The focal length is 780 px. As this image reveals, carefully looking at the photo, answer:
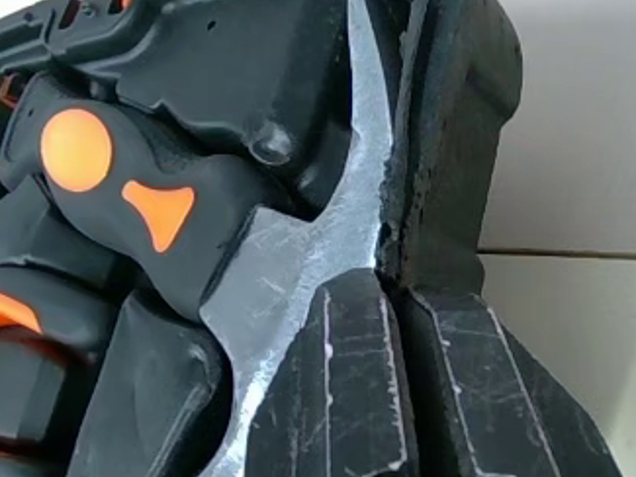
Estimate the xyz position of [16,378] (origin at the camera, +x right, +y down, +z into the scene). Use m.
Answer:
(-0.062, 0.029, 0.160)

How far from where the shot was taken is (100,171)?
0.161 meters

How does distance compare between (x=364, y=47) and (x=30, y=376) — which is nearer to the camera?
(x=364, y=47)

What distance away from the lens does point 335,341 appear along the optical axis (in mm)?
77

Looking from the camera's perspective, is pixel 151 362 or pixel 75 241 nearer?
pixel 151 362

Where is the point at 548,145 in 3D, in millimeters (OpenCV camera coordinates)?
(48, -19, 159)

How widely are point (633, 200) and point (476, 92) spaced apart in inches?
1.61

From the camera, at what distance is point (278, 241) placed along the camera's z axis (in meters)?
0.127

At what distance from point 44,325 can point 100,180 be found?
0.032m

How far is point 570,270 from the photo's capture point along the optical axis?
0.457ft

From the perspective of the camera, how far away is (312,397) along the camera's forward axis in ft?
0.232

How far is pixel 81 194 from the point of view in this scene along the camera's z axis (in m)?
0.163

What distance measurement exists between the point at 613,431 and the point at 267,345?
0.185 feet

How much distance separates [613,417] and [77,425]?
10.2 centimetres

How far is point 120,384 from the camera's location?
14.0 cm

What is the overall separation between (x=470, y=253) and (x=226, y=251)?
1.63 inches

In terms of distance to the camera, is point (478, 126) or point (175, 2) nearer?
point (478, 126)

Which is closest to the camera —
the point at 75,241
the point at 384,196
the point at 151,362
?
the point at 384,196

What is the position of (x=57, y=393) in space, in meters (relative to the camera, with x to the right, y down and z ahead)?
(-0.051, 0.031, 0.153)

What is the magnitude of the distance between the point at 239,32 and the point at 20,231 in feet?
0.224

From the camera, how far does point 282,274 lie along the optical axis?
12.3cm

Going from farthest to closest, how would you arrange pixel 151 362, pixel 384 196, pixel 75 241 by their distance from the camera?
pixel 75 241
pixel 151 362
pixel 384 196

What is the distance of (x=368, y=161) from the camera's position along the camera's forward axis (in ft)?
0.391
